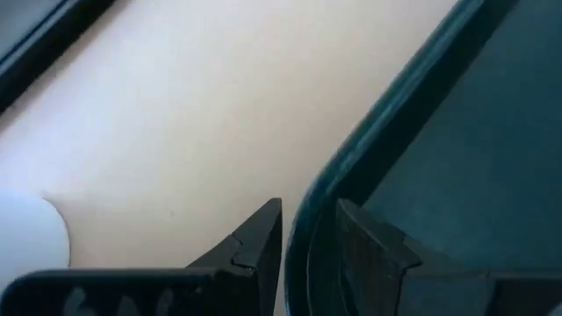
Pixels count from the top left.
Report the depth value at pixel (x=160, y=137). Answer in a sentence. It's roughly 18.1 centimeters from the lens.
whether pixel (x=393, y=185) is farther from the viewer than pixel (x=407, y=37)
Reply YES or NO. NO.
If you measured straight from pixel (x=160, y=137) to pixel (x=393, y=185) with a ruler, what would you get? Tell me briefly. Close to 14.2 centimeters.
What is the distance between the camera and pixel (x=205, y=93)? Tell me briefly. Roughly 18.4 centimeters from the viewpoint.
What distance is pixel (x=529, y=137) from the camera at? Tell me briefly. About 13.3 centimeters from the camera.
